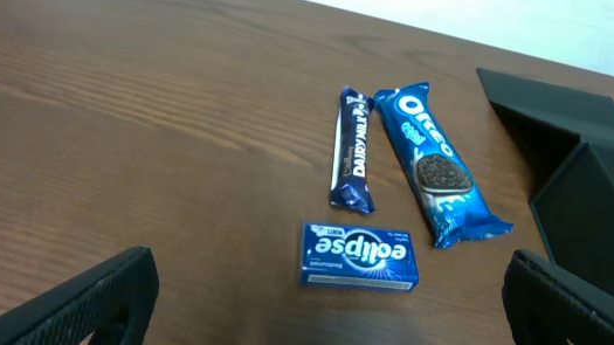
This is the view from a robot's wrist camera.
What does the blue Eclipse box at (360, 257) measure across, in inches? 1.5in
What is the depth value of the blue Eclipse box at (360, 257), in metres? 0.246m
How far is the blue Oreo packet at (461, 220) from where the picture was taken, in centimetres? 27.0cm
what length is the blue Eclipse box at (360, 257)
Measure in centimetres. 7.5cm
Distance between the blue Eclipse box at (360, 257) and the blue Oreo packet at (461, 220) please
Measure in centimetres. 8.0cm
